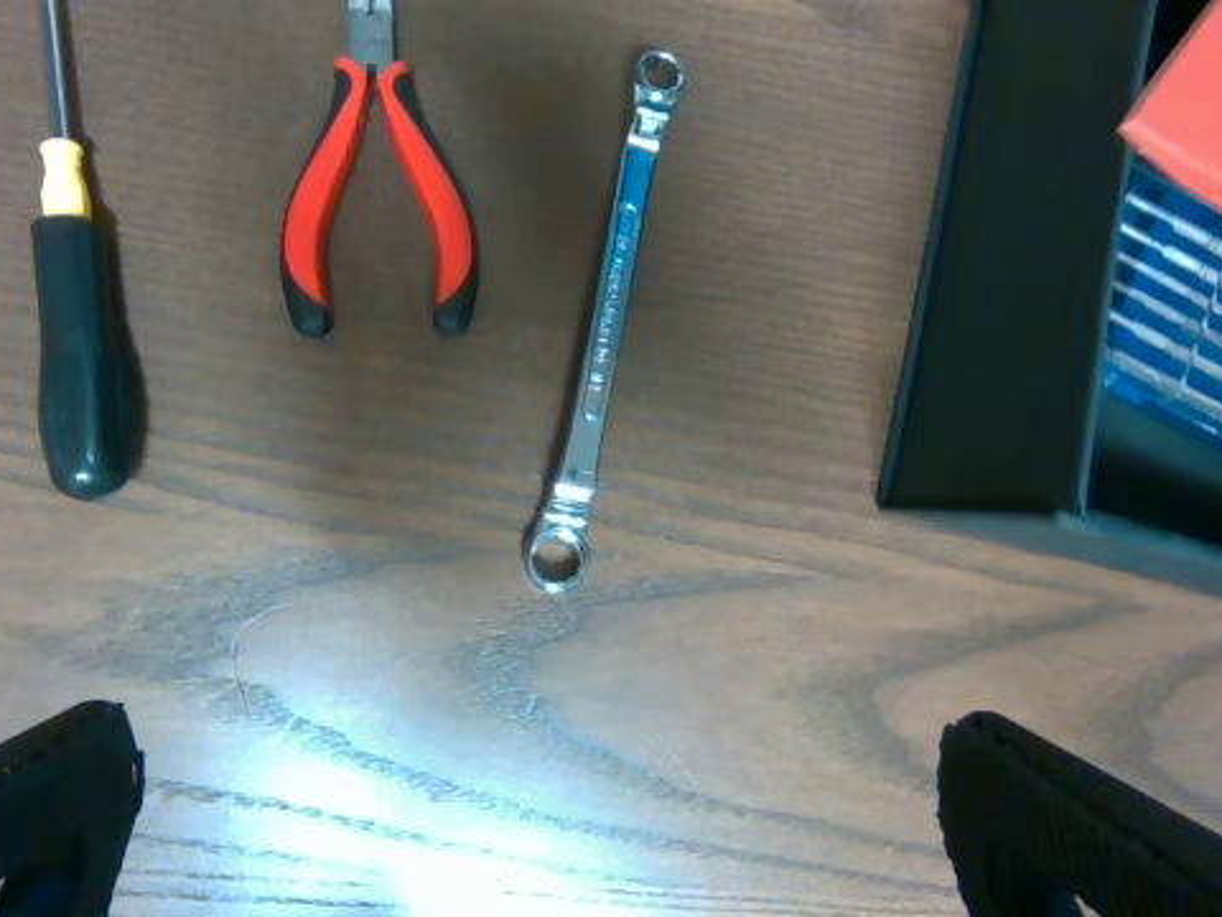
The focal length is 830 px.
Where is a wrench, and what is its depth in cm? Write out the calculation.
Pixel: (556, 546)
Edges: (550, 593), (657, 53)
Apparent span = √((657 − 550)² + (593 − 53)²) = 550 px
Physical span ≈ 16.8 cm
Distance from the camera = focal length × physical span ÷ apparent span = 830 × 16.8 ÷ 550 = 25.4 cm
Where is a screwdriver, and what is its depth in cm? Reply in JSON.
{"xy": [87, 390], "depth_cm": 21.5}
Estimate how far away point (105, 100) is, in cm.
23.9
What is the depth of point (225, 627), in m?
0.235
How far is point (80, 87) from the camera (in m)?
0.238
